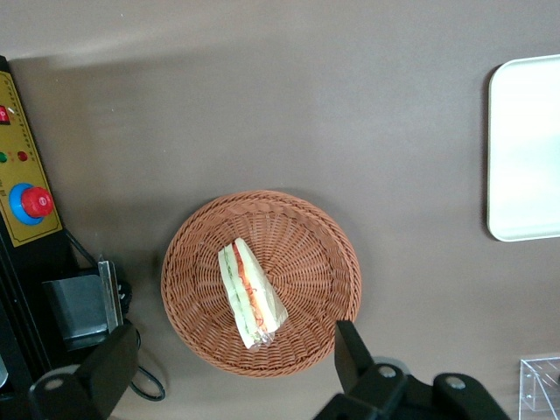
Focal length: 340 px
Depth estimate for the surface at (126, 346), please.
Options: 0.13 m | 0.23 m | 0.40 m | 0.08 m
0.13 m
distance from camera to the surface at (53, 226)?
Options: 0.50 m | 0.27 m | 1.74 m | 0.93 m
0.50 m
What's the camera's distance to the surface at (319, 71)?
Options: 0.72 m | 0.48 m | 0.32 m
0.48 m
Tell me if the surface at (374, 285) is nearer to the camera than 1 m.
Options: No | Yes
Yes
Give the depth of the surface at (333, 194) relative to the camera.
Options: 0.52 m | 1.34 m | 2.15 m | 0.83 m
0.52 m
At what distance from the camera does the surface at (376, 261) appear?
Options: 1.00 m | 1.85 m | 0.29 m | 0.54 m
0.54 m
How far back from the lens is the surface at (102, 276)?
Options: 0.76 m | 0.47 m | 0.29 m
0.47 m
Judging from the image, how far is the surface at (333, 194) from the surface at (376, 261)?
Options: 0.07 m | 0.13 m
0.13 m
